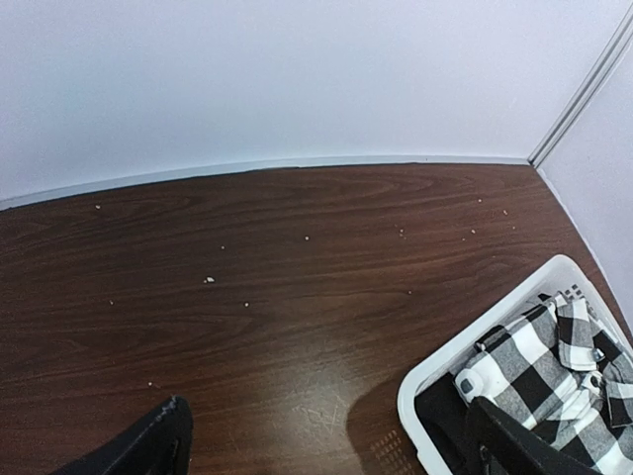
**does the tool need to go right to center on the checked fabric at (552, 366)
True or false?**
True.

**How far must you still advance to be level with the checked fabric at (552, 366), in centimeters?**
Counting only the direction the gripper points, the checked fabric at (552, 366) is ahead of the jaw tips by 13.7 centimeters.

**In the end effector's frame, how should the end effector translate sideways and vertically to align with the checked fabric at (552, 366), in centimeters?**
The sideways and vertical offset from the gripper's axis to the checked fabric at (552, 366) is 23.1 centimeters right and 13.7 centimeters down.

